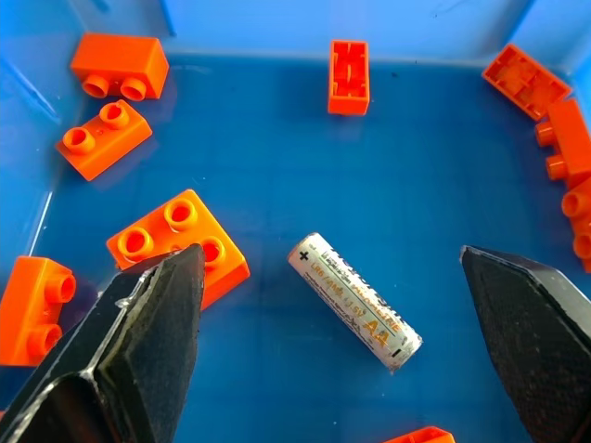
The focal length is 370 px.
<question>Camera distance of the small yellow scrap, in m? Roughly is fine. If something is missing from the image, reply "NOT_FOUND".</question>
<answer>NOT_FOUND</answer>
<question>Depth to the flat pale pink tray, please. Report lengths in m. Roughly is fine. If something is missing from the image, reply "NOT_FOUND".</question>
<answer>NOT_FOUND</answer>
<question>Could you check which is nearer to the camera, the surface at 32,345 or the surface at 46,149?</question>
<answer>The surface at 32,345</answer>
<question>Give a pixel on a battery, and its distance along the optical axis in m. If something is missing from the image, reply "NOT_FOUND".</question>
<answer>355,302, 0.12 m</answer>
